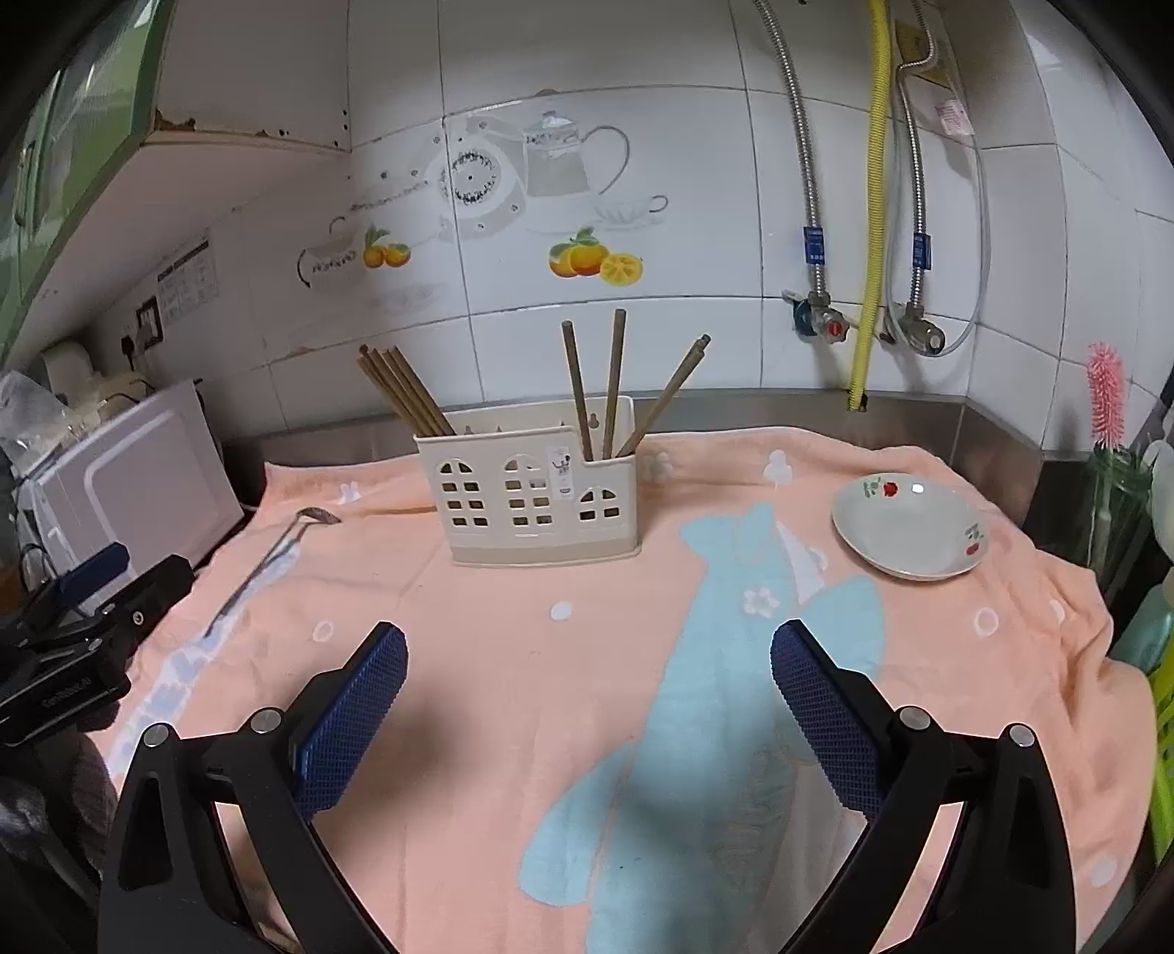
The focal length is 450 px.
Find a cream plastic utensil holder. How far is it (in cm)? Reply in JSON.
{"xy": [519, 498], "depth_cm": 39.9}
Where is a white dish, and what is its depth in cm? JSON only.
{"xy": [907, 525], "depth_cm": 40.2}
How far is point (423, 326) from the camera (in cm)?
48.3
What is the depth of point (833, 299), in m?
0.422
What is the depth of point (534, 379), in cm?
51.1
